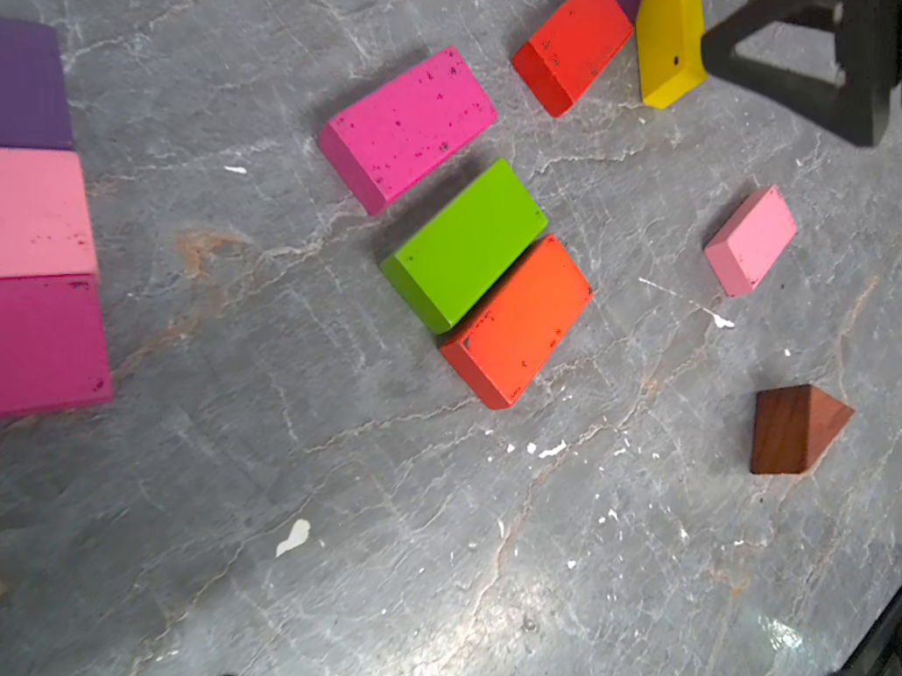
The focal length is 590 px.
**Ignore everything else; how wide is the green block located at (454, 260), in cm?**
A gripper closing on the green block located at (454, 260) needs an opening of about 2.8cm.

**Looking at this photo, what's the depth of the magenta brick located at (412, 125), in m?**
Along the camera's viewing axis, the magenta brick located at (412, 125) is 0.197m out.

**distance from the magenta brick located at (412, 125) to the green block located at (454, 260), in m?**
From the magenta brick located at (412, 125) to the green block located at (454, 260) it is 0.044m.

